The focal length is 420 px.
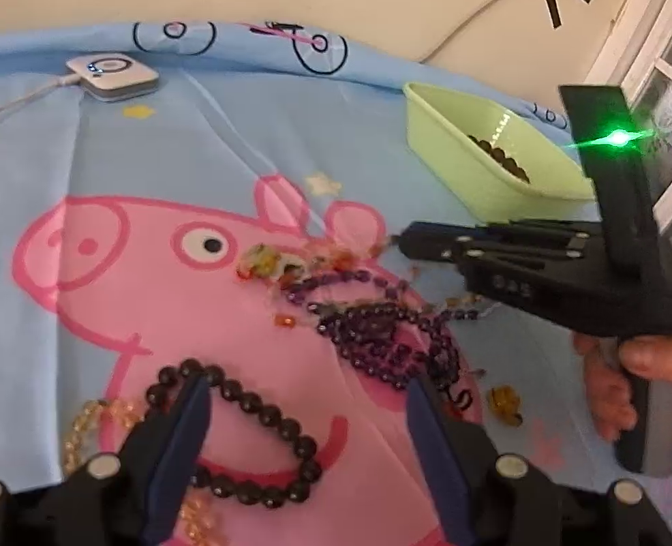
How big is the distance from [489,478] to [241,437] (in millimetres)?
107

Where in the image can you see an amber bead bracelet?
(200, 533)

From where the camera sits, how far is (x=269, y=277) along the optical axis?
212mm

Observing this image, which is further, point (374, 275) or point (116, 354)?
point (374, 275)

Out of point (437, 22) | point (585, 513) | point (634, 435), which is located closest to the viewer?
point (585, 513)

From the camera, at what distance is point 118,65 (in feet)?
0.993

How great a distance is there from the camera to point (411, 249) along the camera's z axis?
246 mm

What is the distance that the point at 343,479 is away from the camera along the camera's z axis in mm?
154

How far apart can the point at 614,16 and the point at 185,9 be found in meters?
0.710

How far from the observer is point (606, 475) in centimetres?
19.5

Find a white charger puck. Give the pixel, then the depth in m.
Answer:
(110, 77), 0.288 m

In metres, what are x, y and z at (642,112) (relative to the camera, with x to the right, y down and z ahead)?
(0.576, -0.301, 0.588)

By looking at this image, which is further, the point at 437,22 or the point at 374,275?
the point at 437,22

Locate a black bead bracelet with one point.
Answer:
(253, 445)

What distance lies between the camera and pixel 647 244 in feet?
0.449

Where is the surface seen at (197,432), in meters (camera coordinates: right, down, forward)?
(-0.035, 0.041, 0.098)

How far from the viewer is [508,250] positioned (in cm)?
19.2

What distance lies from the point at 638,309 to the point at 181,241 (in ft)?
0.719

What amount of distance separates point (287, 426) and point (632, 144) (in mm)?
178

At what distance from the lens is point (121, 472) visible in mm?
68
